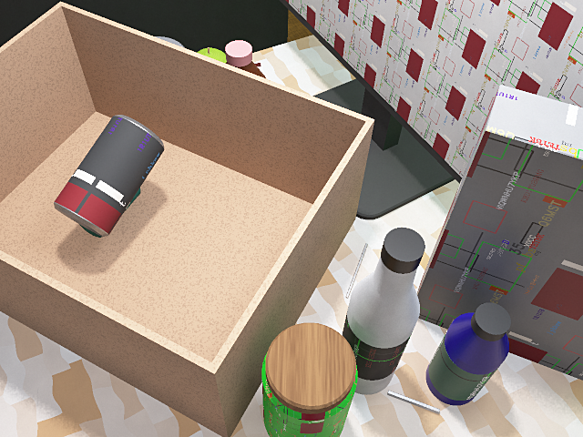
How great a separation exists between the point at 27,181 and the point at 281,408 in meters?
0.469

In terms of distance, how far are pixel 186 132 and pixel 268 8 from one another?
0.515m

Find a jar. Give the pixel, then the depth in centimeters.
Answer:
(308,382), 46.7 centimeters

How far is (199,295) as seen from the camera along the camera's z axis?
65.7 centimetres

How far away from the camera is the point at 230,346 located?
444mm

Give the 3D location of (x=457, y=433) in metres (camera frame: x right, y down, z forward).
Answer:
(0.163, 0.211, 0.578)

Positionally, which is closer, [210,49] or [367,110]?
[367,110]

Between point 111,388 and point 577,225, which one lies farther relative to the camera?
point 111,388

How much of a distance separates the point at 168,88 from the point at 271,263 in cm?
24.3

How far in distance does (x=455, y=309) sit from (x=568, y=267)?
141mm

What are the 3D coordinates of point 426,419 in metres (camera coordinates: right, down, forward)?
(0.134, 0.199, 0.586)

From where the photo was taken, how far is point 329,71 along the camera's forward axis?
0.890m

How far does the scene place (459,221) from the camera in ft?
1.652

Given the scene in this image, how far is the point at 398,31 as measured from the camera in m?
0.631

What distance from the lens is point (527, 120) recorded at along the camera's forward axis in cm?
42.6

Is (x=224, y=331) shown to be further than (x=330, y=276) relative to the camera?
No

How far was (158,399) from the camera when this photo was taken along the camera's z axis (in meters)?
0.583

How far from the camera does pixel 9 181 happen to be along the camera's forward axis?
725mm
